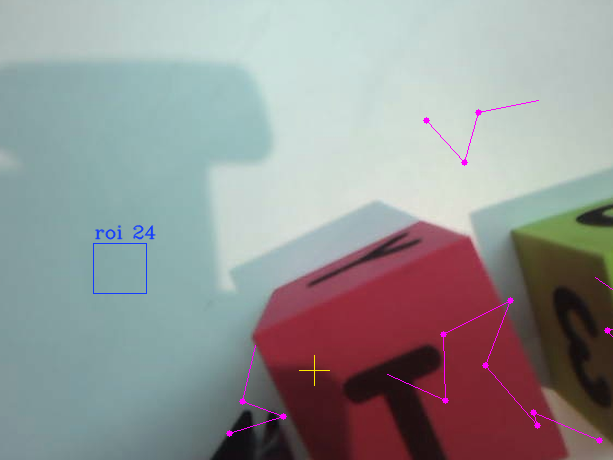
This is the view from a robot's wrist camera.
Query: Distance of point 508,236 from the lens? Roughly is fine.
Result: 15 cm
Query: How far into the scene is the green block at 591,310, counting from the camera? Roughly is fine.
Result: 11 cm
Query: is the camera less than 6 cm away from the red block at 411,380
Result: nope
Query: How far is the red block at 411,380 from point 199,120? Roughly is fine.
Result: 10 cm
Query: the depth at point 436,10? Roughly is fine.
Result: 15 cm
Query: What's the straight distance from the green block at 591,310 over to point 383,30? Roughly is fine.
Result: 9 cm
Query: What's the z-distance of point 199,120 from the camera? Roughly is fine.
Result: 15 cm
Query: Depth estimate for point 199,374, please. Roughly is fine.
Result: 16 cm
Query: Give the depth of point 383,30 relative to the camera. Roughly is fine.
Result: 15 cm
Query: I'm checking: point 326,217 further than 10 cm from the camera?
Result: yep
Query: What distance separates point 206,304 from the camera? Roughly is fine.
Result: 16 cm
